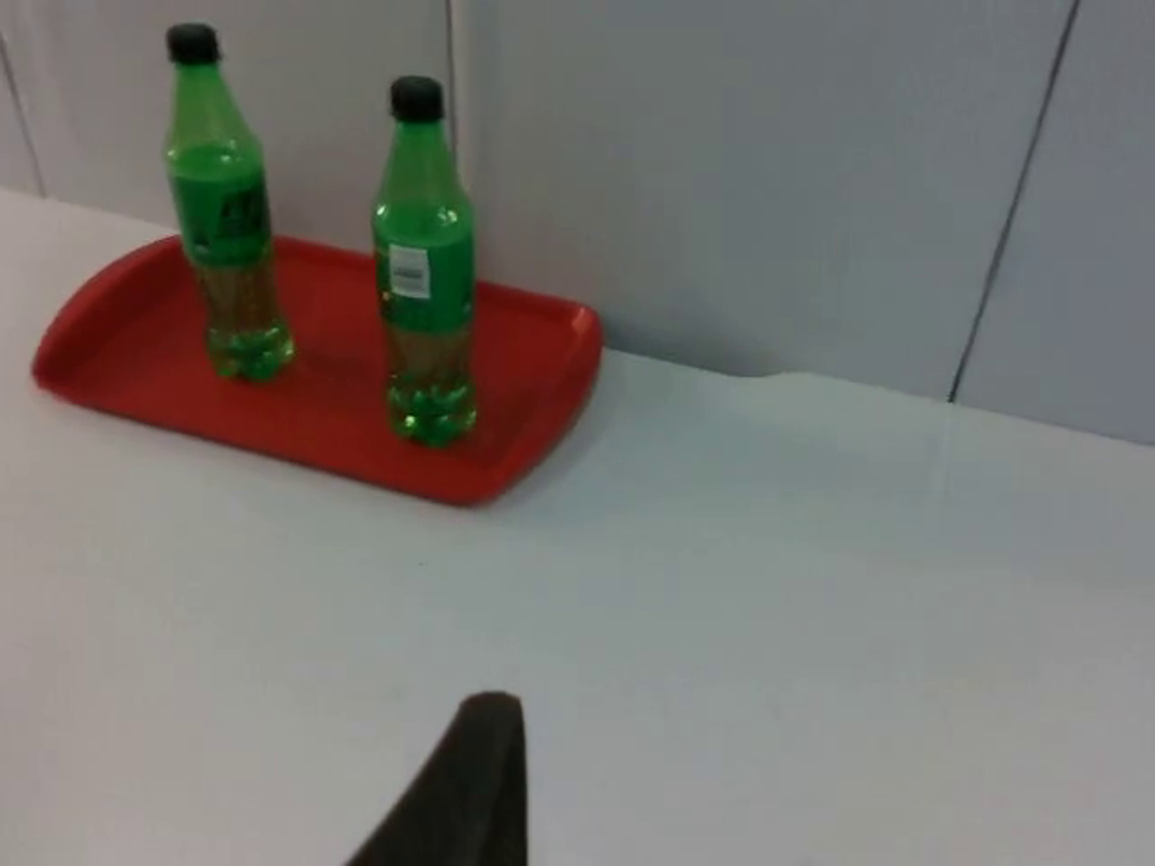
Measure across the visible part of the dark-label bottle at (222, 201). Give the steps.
True size ≈ 5.8 cm
Edge pixels: (175, 210), (266, 194)
Apparent size = √((266 − 175)² + (210 − 194)²) = 92 px
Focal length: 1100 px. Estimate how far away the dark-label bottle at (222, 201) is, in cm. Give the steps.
Depth = focal length × true size / apparent size = 1100 × 5.8 / 92 = 69.3 cm
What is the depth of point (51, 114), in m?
0.93
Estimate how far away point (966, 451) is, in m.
0.79
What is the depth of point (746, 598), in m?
0.66
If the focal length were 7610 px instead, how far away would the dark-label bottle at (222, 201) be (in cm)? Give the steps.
Depth = focal length × true size / apparent size = 7610 × 5.8 / 92 = 479.8 cm
